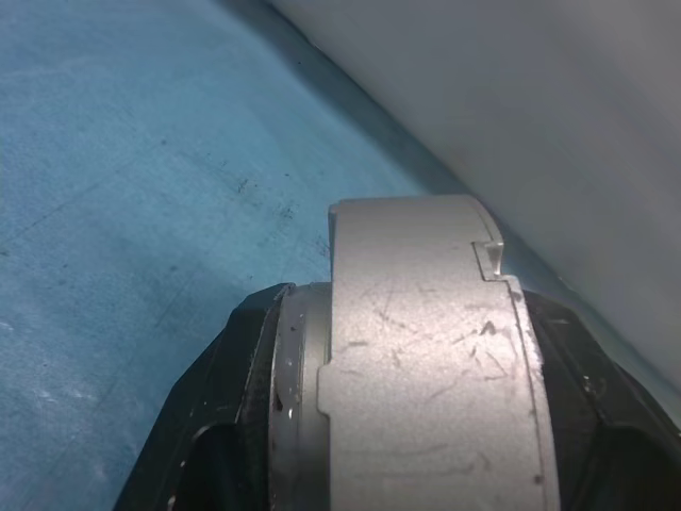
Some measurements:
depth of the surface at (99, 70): 15.0 cm
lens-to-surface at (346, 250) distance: 7.4 cm
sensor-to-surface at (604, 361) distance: 6.8 cm
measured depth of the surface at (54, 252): 10.5 cm
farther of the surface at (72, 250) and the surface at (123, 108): The surface at (123, 108)
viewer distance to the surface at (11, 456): 8.2 cm
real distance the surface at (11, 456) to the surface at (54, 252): 4.7 cm
